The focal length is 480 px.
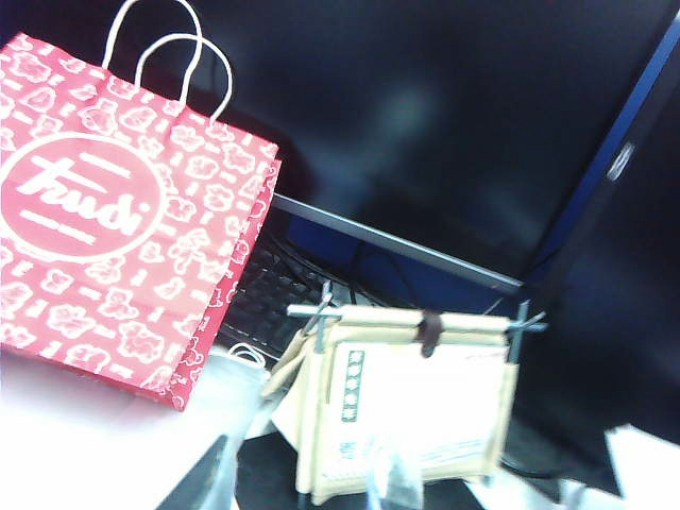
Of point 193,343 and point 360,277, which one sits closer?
point 193,343

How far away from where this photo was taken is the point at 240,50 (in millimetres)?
473

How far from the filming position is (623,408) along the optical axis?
0.445 metres

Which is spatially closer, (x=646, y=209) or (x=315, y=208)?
(x=646, y=209)

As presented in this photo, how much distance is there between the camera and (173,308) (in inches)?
14.93

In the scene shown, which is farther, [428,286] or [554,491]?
[428,286]

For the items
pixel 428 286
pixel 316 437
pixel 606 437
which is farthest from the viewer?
pixel 428 286

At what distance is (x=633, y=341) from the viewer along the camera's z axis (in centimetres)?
42.5

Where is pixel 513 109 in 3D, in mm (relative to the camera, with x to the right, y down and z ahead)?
(156, -133, 451)

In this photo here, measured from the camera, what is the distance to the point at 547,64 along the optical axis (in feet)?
1.411

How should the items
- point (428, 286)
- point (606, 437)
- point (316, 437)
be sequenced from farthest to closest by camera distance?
1. point (428, 286)
2. point (606, 437)
3. point (316, 437)

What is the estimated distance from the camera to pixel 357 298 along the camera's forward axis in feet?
2.057

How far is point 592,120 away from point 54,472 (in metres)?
0.525

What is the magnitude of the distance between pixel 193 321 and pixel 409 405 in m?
0.190

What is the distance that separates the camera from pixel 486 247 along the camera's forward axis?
0.513 m

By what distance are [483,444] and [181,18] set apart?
1.626 ft

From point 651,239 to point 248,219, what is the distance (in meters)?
0.347

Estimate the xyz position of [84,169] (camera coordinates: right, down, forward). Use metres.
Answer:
(-0.222, -0.071, 0.412)

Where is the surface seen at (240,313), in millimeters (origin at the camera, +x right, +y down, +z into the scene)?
(-111, 64, 509)

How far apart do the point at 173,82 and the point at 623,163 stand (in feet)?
1.406

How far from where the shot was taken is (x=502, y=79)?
44.2cm

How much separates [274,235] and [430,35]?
1.050 feet

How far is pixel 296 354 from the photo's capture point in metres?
0.428
